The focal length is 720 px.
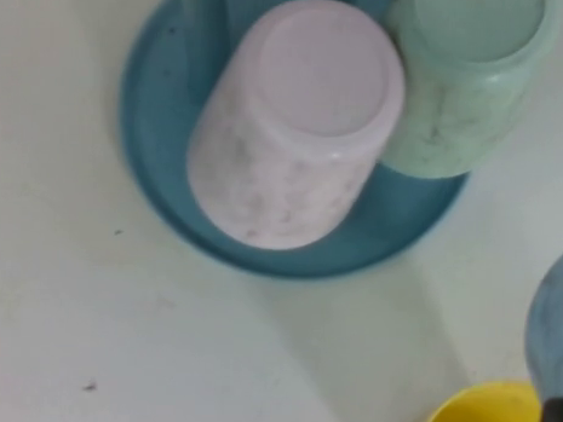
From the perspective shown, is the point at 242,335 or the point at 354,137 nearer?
the point at 354,137

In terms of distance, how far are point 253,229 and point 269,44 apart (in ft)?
0.262

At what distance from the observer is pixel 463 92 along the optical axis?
257mm

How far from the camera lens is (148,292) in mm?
359

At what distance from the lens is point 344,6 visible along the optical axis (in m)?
0.254

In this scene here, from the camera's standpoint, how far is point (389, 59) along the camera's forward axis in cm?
25.0

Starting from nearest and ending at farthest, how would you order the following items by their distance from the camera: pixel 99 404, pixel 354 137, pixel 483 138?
pixel 354 137, pixel 483 138, pixel 99 404

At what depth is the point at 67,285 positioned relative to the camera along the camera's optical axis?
358mm

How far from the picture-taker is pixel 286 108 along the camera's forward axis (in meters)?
0.237

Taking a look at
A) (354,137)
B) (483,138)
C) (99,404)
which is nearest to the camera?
(354,137)

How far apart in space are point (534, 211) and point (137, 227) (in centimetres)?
20.8

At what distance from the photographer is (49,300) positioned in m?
0.355

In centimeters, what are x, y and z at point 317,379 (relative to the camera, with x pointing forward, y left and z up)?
(34.9, -1.8, -8.2)

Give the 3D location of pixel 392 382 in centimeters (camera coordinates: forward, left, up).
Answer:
(35.1, -5.5, -8.4)

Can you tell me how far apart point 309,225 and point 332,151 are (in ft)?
0.187

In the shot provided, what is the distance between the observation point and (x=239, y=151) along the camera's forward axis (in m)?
0.254

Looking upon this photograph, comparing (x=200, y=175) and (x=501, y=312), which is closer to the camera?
(x=200, y=175)

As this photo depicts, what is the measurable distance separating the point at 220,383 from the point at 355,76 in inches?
6.76

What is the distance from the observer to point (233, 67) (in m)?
0.250

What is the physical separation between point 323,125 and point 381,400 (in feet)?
0.547

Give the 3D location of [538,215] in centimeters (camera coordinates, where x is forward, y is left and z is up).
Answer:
(38.4, -13.6, -0.3)

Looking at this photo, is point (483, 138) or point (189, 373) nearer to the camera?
point (483, 138)

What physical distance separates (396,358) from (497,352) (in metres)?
0.051
